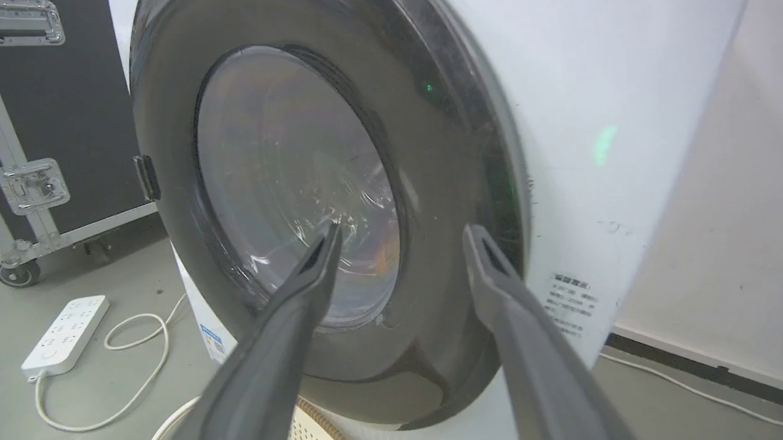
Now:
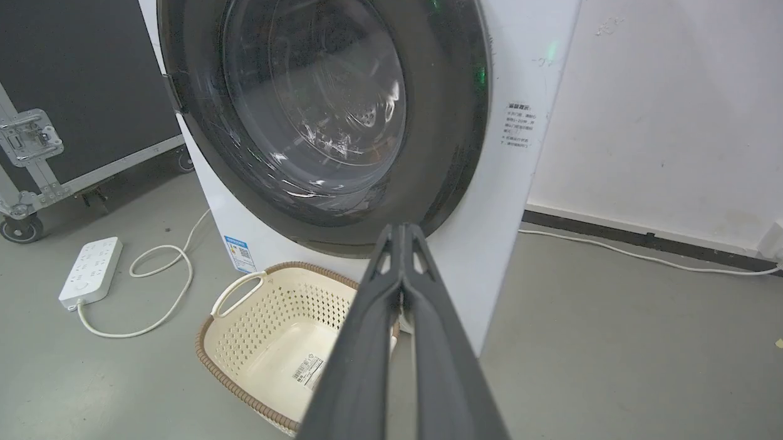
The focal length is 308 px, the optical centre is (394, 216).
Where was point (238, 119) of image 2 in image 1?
[213, 213]
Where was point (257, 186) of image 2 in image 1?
[224, 293]
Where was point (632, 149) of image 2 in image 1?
[702, 264]
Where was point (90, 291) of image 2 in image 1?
[55, 362]
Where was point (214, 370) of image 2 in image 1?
out of view
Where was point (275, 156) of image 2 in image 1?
[253, 259]
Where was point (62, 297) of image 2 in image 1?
[26, 366]
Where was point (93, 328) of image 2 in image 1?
[43, 413]
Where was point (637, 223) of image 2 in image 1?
[705, 352]
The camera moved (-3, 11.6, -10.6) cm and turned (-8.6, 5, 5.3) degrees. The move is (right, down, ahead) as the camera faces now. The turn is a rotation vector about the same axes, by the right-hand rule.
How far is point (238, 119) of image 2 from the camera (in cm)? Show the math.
Same point in image 1: (213, 213)
Lens distortion: small
Without the rotation = (213, 213) rotated by (8.6, -5, -5.3) degrees = (171, 184)
Disparity in x = 171 - 238 = -67 px
Pixels from centre = 171 - 394 = -223 px
Depth = (focal length * move right - pixels from centre * move ahead) / disparity = (308 * (-3) - (-223) * (-10.6)) / (-67) = (-924 - 2363.8) / (-67) = -3287.8 / (-67) = 49.1 cm
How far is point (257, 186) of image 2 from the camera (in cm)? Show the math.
Same point in image 1: (224, 293)
Lens distortion: small
Without the rotation = (224, 293) rotated by (8.6, -5, -5.3) degrees = (199, 265)
Disparity in y = 265 - 186 = 79 px
Pixels from centre = 265 - 216 = 49 px
Depth = (focal length * move down - pixels from centre * move ahead) / disparity = (308 * 11.6 - 49 * (-10.6)) / 79 = (3572.8 - (-519.4)) / 79 = 4092.2 / 79 = 51.8 cm
